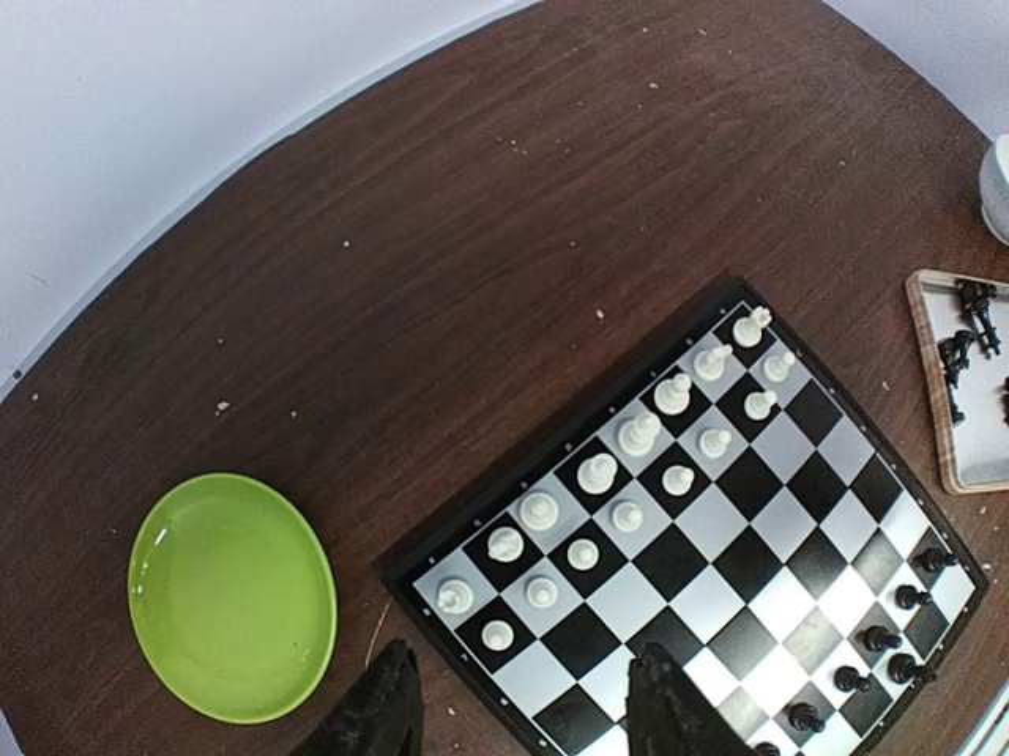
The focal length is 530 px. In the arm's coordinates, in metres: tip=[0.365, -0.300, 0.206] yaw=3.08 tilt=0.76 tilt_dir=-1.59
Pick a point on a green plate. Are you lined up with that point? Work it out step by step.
Green plate: at (232, 594)
Going straight down, the gripper lands at: (535, 607)
Offset right in the image ≈ -0.183 m
Offset up in the image ≈ -0.007 m (measured parallel to the ground, though from here the point appears above the landing spot)
Image right, in the arm's axes = (cos(yaw), sin(yaw)) = (cos(3.08), sin(3.08)) = (-0.998, 0.062)
Image up, in the arm's axes = (-sin(yaw), cos(yaw)) = (-0.062, -0.998)
Move = offset right × image right + offset up × image up = -0.183 × (-0.998, 0.062) + (-0.007) × (-0.062, -0.998) = (0.183, -0.004) m
Goal = tip + move = (0.365, -0.300) + (0.183, -0.004) = (0.548, -0.304) m
Length of the move = √(0.183² + (-0.004)²) = 0.183 m
Lined up (within 0.02 m)? 0.183 ≥ 0.02, so no
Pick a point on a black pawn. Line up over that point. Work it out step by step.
Black pawn: at (848, 681)
Going straight down, the gripper lands at: (535, 607)
Offset right in the image ≈ 0.179 m
Offset up in the image ≈ -0.057 m
Image right, in the arm's axes = (cos(yaw), sin(yaw)) = (cos(3.08), sin(3.08)) = (-0.998, 0.062)
Image up, in the arm's axes = (-sin(yaw), cos(yaw)) = (-0.062, -0.998)
Move = offset right × image right + offset up × image up = 0.179 × (-0.998, 0.062) + (-0.057) × (-0.062, -0.998) = (-0.175, 0.068) m
Goal = tip + move = (0.365, -0.300) + (-0.175, 0.068) = (0.190, -0.232) m
Length of the move = √((-0.175)² + 0.068²) = 0.188 m
Lined up to begin with (within 0.02 m)? 0.188 ≥ 0.02, so no
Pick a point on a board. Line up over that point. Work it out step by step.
Board: at (759, 574)
Going straight down, the gripper lands at: (535, 607)
Offset right in the image ≈ 0.122 m
Offset up in the image ≈ 0.013 m
Image right, in the arm's axes = (cos(yaw), sin(yaw)) = (cos(3.08), sin(3.08)) = (-0.998, 0.062)
Image up, in the arm's axes = (-sin(yaw), cos(yaw)) = (-0.062, -0.998)
Move = offset right × image right + offset up × image up = 0.122 × (-0.998, 0.062) + 0.013 × (-0.062, -0.998) = (-0.123, -0.005) m
Goal = tip + move = (0.365, -0.300) + (-0.123, -0.005) = (0.242, -0.305) m
Length of the move = √((-0.123)² + (-0.005)²) = 0.123 m
Lined up to begin with (within 0.02 m)? 0.123 ≥ 0.02, so no
